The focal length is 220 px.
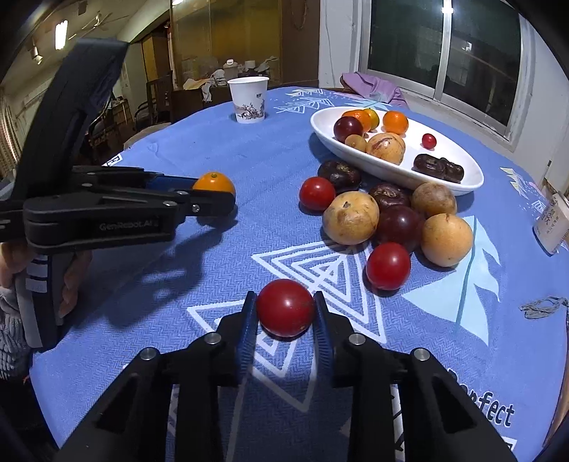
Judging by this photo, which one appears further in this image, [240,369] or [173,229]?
[173,229]

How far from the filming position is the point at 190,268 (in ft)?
0.495

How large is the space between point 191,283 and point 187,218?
0.232ft

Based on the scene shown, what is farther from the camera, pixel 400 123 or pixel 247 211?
pixel 400 123

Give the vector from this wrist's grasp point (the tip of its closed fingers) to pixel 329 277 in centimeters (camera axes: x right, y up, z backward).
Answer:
(2.9, 1.3, -1.9)

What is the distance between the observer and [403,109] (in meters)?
0.449

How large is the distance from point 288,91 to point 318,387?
683mm

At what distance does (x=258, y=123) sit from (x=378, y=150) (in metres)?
0.236

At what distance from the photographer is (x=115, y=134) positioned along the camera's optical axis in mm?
2296

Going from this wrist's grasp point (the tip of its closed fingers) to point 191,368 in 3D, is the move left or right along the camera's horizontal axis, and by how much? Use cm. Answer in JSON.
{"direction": "left", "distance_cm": 3.3}

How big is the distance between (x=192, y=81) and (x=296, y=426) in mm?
1950

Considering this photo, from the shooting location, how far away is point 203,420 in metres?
0.041

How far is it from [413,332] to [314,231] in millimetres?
108

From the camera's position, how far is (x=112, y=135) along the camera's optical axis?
89.42 inches

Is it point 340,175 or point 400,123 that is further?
point 400,123

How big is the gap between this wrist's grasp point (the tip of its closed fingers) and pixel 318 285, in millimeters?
27

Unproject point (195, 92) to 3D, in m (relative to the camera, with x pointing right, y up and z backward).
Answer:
(-0.644, 1.064, -1.188)

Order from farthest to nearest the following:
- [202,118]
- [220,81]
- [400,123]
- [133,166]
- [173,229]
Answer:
1. [220,81]
2. [202,118]
3. [400,123]
4. [133,166]
5. [173,229]

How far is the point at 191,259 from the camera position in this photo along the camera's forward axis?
0.514 ft

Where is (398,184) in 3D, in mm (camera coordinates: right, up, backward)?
(113, 58, -194)

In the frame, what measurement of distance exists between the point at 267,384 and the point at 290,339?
30 mm

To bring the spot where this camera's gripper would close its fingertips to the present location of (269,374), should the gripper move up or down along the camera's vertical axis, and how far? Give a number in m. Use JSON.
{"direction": "down", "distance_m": 0.034}

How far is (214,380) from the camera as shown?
0.062 m

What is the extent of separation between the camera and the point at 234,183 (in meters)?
0.221

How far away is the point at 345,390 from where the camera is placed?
9.4cm

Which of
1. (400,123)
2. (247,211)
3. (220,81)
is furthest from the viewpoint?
(220,81)

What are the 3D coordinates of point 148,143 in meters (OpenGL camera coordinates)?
(-0.248, 0.179, -0.311)
